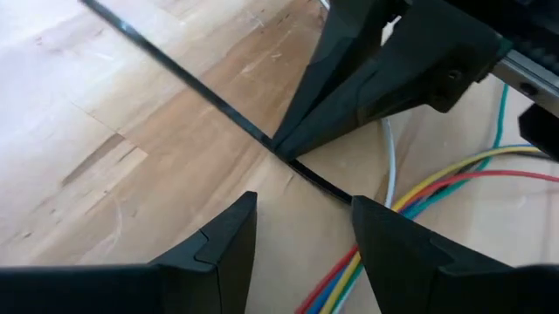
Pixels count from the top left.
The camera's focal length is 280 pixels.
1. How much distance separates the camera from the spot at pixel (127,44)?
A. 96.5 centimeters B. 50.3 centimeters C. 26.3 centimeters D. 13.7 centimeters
D.
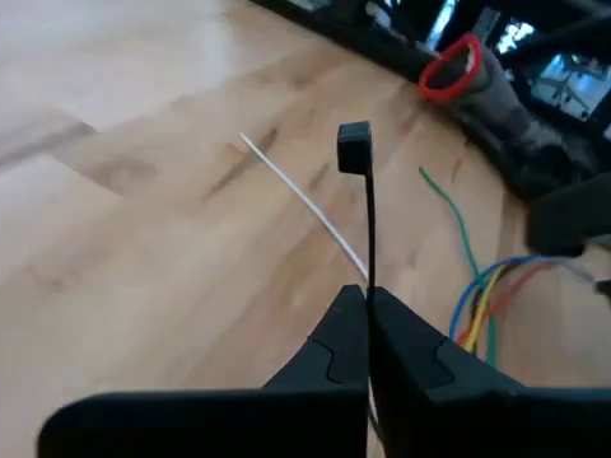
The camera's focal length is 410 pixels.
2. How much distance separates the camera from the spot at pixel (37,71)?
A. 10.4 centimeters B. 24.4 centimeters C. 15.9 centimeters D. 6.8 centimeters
B.
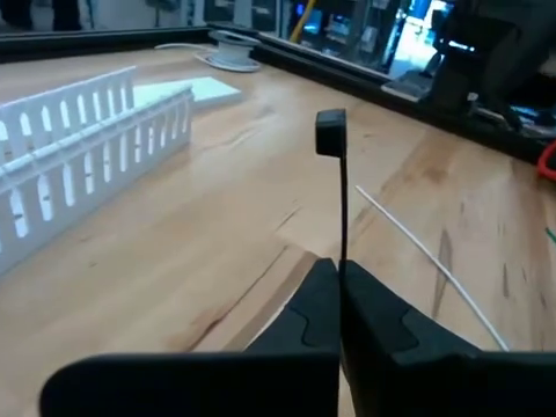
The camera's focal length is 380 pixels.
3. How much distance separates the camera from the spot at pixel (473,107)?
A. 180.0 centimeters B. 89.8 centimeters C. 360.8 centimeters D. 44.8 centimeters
D.
